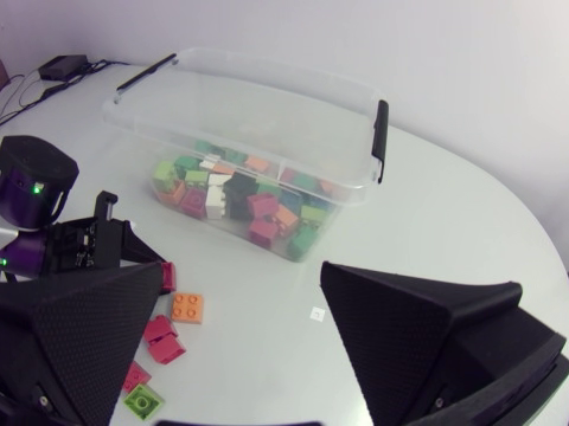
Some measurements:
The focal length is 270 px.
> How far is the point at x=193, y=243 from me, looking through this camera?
34.0 cm
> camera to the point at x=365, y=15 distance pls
41.0 cm
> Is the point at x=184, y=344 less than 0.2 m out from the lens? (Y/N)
N
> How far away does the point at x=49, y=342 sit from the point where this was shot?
3.2 cm
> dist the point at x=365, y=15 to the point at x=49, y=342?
59.8 cm
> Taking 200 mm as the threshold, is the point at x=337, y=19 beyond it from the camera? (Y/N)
Y
